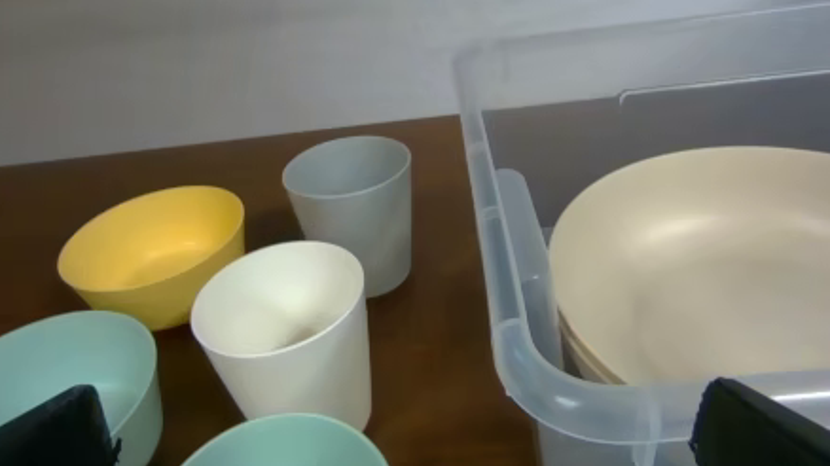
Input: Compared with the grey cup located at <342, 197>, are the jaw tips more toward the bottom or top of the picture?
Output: The jaw tips are nearer the bottom of the picture than the grey cup located at <342, 197>.
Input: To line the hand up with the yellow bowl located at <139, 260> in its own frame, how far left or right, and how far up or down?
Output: The alignment correction needed for the yellow bowl located at <139, 260> in gripper coordinates is 0.196 m to the left and 0.163 m down.
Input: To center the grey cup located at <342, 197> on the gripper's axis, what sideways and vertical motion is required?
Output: To line the gripper up with the grey cup located at <342, 197> in its own frame, it should move 0.037 m to the left and 0.076 m down.
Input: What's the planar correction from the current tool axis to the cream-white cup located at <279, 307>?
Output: Go 0.065 m to the left and 0.113 m down.
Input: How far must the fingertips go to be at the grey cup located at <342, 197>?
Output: I'd put it at 0.248 m.
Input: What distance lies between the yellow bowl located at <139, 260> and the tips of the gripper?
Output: The fingertips are 0.400 m from the yellow bowl.
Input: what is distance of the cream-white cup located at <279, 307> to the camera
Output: The depth is 0.309 m.
